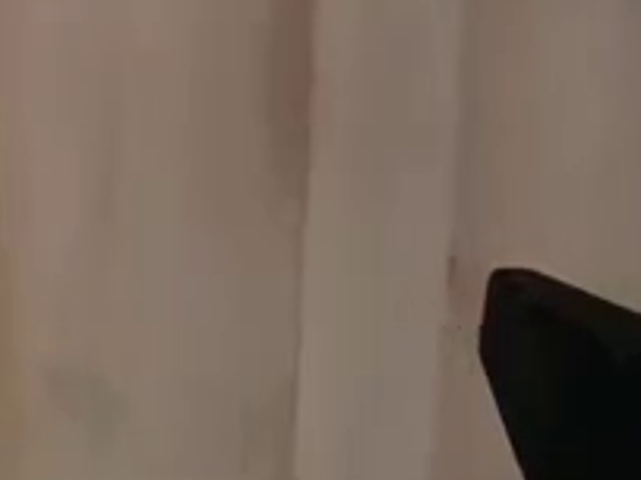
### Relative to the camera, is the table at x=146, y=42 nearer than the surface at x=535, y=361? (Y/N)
N

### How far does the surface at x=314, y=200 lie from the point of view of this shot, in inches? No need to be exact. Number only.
14

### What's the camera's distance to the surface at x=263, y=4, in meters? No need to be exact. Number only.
0.34

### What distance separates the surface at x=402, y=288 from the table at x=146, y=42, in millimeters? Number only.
118

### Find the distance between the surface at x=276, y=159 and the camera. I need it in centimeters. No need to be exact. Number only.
35

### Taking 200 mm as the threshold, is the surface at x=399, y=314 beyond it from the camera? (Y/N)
Y

